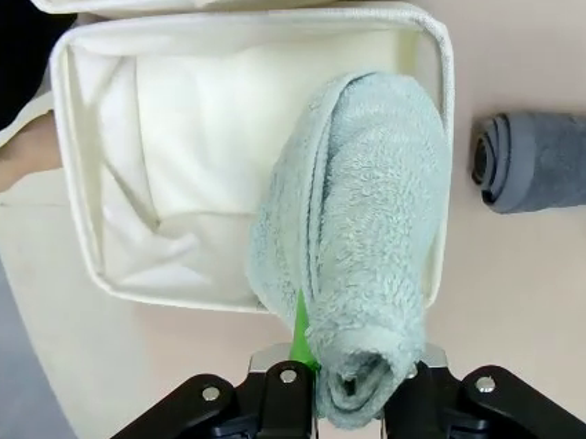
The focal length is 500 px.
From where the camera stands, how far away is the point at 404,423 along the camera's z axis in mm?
95

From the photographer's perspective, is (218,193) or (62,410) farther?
(62,410)

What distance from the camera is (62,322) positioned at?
1761 mm

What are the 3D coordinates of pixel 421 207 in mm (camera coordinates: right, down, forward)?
(39, -4, 149)

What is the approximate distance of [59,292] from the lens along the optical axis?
1.70 meters

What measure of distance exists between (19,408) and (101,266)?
2263mm

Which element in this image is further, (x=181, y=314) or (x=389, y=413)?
(x=181, y=314)

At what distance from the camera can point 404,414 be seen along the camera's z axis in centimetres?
9.8

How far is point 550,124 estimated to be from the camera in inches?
14.38

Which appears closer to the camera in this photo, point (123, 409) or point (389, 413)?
point (389, 413)

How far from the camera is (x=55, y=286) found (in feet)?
5.54

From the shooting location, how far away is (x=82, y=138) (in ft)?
1.25

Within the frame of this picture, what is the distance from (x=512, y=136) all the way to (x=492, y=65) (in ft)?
0.26

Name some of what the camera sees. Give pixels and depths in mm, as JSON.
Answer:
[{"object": "dark grey rolled towel", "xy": [577, 161], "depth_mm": 353}]

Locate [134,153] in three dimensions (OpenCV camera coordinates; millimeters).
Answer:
(-152, -61, 458)

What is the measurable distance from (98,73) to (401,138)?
304 millimetres

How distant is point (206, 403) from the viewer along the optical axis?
0.339 feet

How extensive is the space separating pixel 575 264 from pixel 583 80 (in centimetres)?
20.2
